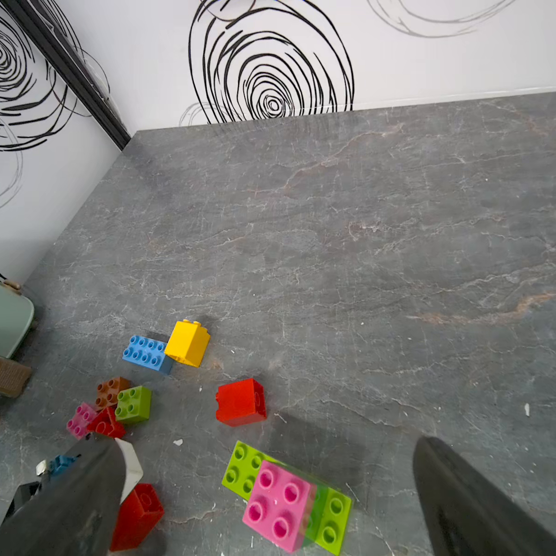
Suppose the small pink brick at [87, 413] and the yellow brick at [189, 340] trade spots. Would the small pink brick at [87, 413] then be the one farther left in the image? No
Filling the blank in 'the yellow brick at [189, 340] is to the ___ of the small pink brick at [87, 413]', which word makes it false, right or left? Left
